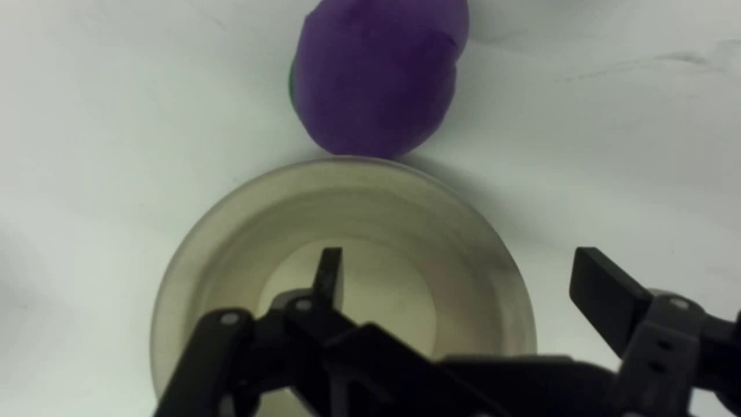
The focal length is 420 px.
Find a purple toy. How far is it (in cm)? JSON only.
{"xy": [379, 51], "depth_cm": 14.5}
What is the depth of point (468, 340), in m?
0.195
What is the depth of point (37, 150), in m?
0.205
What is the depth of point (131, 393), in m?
0.208
